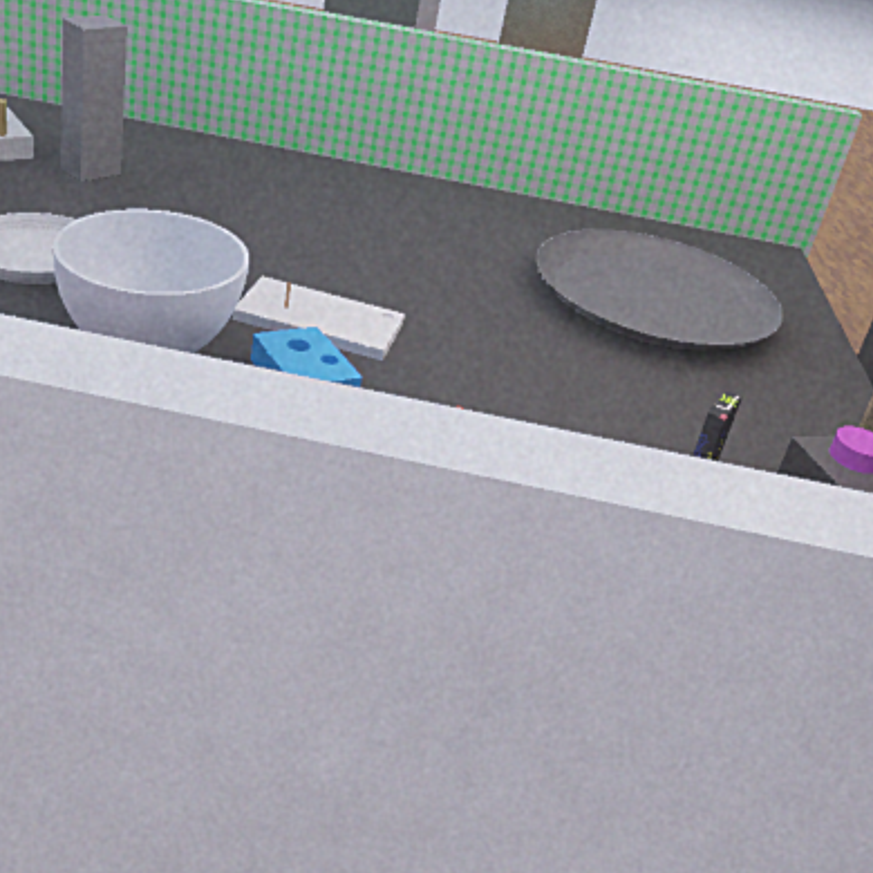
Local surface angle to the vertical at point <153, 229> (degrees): 6°
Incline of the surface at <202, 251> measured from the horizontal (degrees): 79°
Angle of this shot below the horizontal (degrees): 33°
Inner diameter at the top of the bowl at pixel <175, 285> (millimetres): 155 mm
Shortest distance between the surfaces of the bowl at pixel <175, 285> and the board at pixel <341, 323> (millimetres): 24 mm
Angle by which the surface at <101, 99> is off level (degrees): 90°
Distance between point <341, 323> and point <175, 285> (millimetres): 157 mm
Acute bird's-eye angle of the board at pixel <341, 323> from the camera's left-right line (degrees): 13°
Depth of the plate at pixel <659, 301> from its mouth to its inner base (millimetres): 20 mm
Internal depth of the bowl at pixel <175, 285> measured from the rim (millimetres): 82 mm
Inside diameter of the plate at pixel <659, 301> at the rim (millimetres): 258 mm
